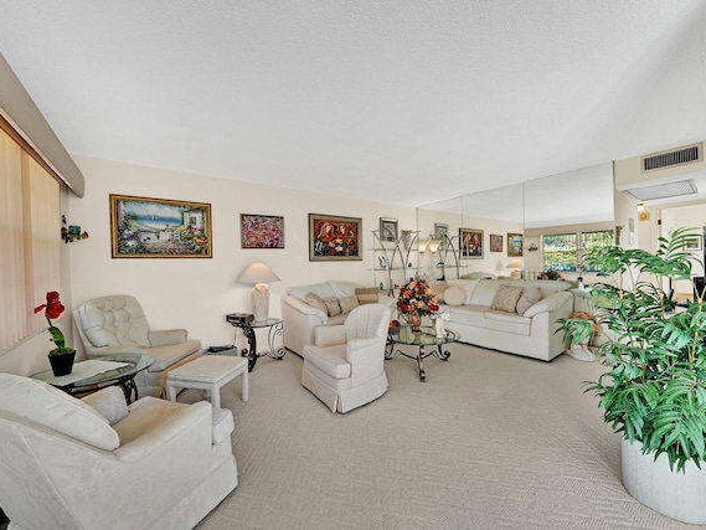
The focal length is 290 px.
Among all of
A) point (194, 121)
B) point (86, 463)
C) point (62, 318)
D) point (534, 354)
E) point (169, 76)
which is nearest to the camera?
point (86, 463)

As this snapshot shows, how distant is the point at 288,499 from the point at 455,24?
2.67 meters

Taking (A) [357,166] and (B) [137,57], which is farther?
(A) [357,166]

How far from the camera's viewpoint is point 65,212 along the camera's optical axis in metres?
2.99

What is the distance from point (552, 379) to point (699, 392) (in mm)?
2303

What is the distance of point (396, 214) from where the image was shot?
20.0 ft

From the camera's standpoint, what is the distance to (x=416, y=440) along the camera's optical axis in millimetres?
2171

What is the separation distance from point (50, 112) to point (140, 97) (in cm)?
84

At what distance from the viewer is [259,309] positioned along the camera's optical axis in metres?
3.94

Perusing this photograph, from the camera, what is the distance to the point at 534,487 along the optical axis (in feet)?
5.63

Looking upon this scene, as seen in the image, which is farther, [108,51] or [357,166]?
[357,166]

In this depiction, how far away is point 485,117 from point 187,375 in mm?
3236

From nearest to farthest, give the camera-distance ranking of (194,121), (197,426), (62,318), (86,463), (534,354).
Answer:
1. (86,463)
2. (197,426)
3. (194,121)
4. (62,318)
5. (534,354)

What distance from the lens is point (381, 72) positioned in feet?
5.91

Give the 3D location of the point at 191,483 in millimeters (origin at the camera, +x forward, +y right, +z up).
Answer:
(1461, -812, -1099)

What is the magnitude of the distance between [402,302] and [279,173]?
2296mm

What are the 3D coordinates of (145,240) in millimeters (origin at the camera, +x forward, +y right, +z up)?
(3449, -2465, 295)

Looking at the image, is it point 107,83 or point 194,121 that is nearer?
point 107,83

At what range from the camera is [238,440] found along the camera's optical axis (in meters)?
2.19

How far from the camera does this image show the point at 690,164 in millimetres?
3046

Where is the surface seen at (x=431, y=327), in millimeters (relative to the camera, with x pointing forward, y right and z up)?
(3903, 1045, -829)

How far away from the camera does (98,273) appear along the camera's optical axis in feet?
10.4

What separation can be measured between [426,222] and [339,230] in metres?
2.13
